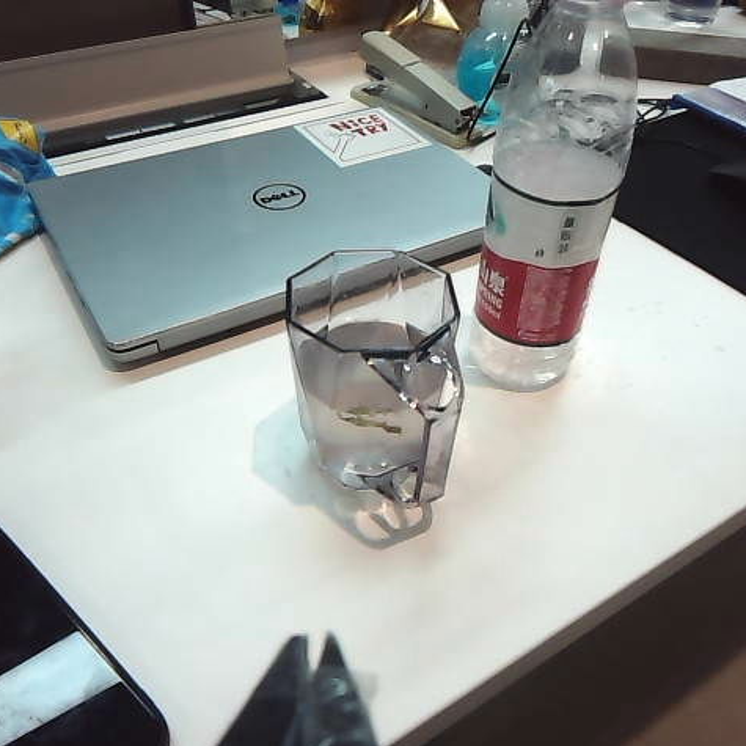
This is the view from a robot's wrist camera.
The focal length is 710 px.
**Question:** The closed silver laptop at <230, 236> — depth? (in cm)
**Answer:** about 50.0 cm

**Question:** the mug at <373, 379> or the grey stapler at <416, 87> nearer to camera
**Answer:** the mug

